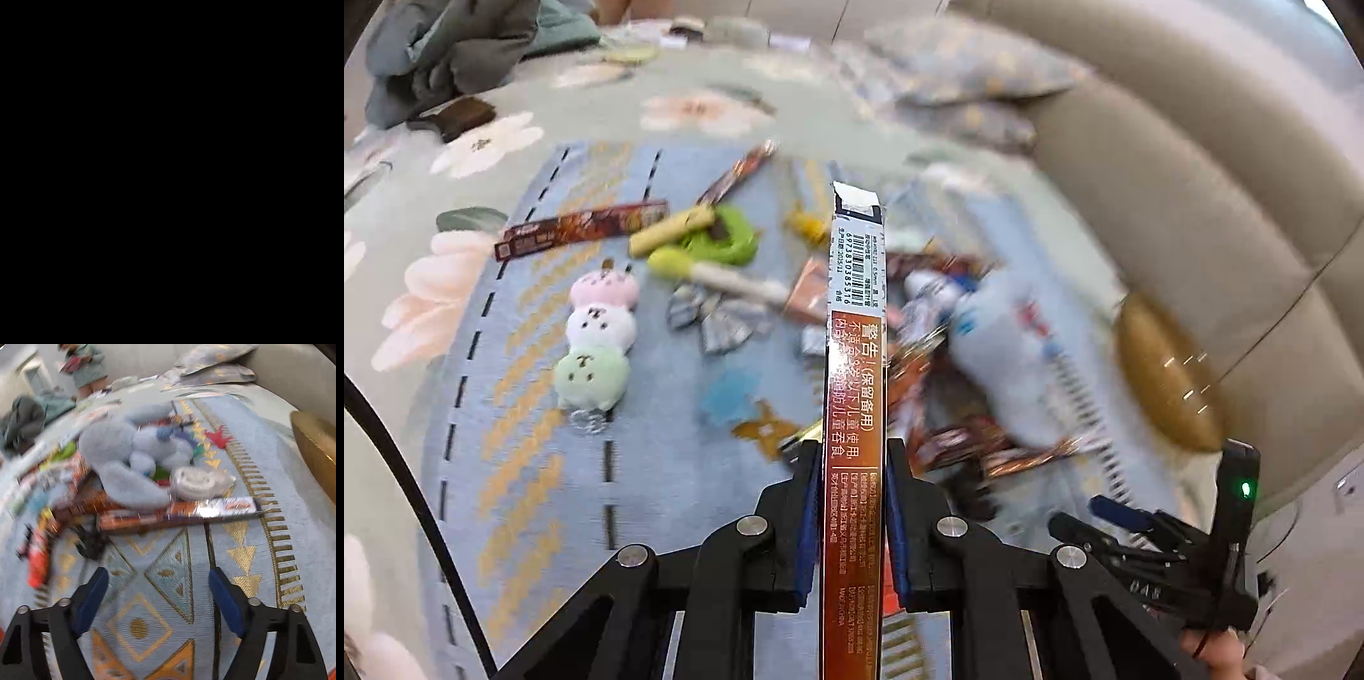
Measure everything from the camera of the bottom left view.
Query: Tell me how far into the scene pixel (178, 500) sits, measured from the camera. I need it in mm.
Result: Approximately 147 millimetres.
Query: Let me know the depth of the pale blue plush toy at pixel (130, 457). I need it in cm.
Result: Approximately 15.6 centimetres.
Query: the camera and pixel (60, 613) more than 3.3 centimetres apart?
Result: Yes.
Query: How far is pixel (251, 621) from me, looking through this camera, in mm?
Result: Approximately 54 millimetres.
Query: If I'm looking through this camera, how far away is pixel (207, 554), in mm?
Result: Approximately 133 millimetres.
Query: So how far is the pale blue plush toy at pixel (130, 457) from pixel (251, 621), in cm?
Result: Approximately 16.7 centimetres.
